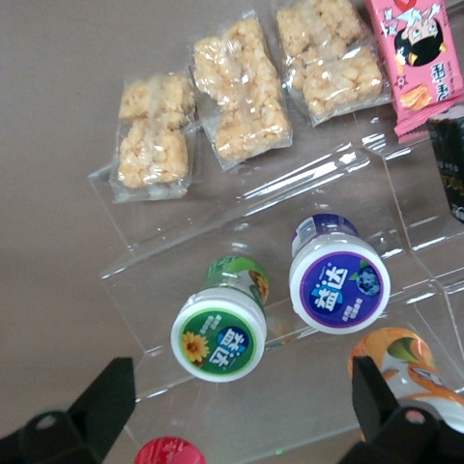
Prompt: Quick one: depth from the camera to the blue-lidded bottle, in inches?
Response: 7.8

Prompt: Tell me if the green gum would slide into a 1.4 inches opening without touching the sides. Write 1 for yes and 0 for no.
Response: 0

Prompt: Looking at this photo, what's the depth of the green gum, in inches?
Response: 8.4

